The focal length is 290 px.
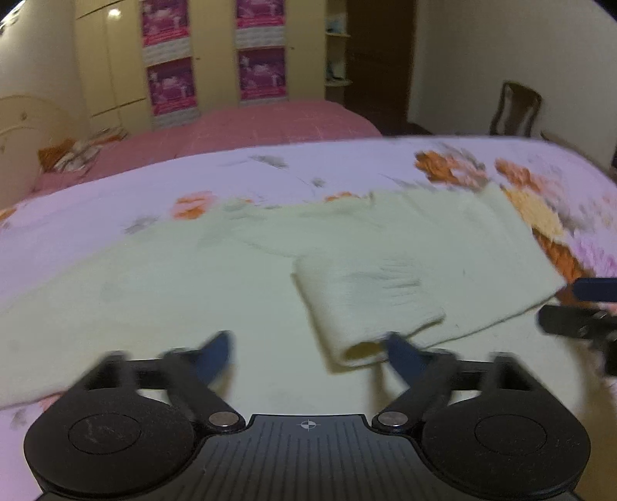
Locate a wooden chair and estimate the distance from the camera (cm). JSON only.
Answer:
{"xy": [515, 110], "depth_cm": 154.9}

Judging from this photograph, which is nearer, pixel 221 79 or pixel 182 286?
pixel 182 286

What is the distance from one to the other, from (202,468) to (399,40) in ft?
11.188

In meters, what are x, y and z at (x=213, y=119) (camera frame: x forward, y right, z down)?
(1.398, -0.547, -0.823)

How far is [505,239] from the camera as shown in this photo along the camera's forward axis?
25.8 cm

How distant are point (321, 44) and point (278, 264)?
2468mm

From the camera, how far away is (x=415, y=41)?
2.248 meters

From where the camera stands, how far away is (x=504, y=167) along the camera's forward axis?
15.29 inches

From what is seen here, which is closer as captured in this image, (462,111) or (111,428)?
(111,428)

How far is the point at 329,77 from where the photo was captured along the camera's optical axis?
7.579 feet

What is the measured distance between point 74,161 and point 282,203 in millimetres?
1697

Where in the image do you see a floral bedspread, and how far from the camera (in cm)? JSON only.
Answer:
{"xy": [115, 208], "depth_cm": 31.6}

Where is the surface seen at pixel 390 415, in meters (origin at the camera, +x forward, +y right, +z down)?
(0.064, 0.020, 0.038)

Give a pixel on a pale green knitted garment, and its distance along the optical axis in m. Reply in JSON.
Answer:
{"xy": [239, 265], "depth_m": 0.244}

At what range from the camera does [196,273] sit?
23.8 cm

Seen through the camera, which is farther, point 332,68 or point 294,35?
point 332,68

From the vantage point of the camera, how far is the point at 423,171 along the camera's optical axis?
0.363 meters

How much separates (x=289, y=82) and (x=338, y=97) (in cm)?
66.3

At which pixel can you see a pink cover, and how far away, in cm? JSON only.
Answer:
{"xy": [251, 123], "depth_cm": 128.0}

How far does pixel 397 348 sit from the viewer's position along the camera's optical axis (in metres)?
0.128

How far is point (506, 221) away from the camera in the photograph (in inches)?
10.88
